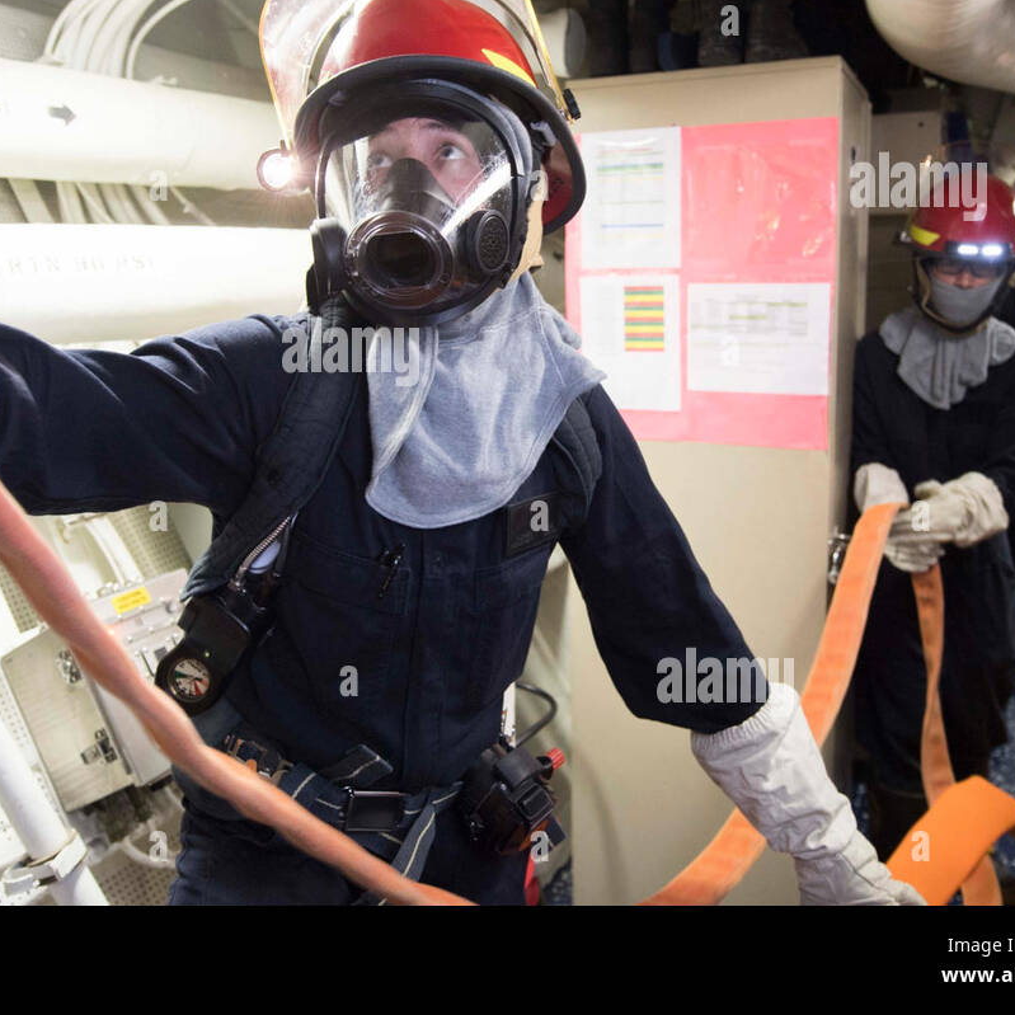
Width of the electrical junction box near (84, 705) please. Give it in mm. 264 mm
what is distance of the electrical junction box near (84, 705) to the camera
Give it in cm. 148.5 cm
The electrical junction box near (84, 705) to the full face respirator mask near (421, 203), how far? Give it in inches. 36.9 in
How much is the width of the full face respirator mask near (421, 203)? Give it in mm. 184 mm
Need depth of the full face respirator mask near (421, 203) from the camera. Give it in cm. 85.9 cm
